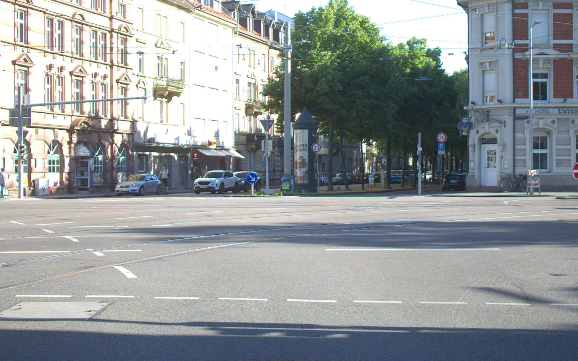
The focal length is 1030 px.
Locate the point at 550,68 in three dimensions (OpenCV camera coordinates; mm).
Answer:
(14727, -6021, 57612)

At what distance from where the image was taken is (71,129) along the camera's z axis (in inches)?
2628

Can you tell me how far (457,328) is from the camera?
9394 mm

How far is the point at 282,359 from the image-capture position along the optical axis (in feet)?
25.8

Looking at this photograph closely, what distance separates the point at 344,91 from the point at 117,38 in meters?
17.0

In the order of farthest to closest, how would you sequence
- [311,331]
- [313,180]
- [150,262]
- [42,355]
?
[313,180] → [150,262] → [311,331] → [42,355]

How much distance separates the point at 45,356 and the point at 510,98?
52.3 m

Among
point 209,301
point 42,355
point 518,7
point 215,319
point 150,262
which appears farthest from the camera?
point 518,7

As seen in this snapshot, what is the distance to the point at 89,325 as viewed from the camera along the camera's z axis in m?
9.01

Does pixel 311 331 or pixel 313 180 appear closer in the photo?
pixel 311 331

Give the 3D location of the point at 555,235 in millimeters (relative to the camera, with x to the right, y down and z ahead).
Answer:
(5311, 1155, 20417)

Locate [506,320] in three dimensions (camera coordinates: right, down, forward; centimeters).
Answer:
(210, 137, 988)

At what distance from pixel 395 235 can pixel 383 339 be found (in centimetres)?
1125

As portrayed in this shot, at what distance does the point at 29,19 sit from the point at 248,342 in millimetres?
56550

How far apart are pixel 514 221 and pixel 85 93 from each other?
1912 inches

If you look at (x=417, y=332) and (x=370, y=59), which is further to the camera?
(x=370, y=59)

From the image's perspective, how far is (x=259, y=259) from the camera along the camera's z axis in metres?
15.3

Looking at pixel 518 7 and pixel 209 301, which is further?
pixel 518 7

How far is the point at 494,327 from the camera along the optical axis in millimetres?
9481

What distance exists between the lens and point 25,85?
60.9 m

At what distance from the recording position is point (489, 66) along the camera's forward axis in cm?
5910

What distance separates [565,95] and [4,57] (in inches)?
1251

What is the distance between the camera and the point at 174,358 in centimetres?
779
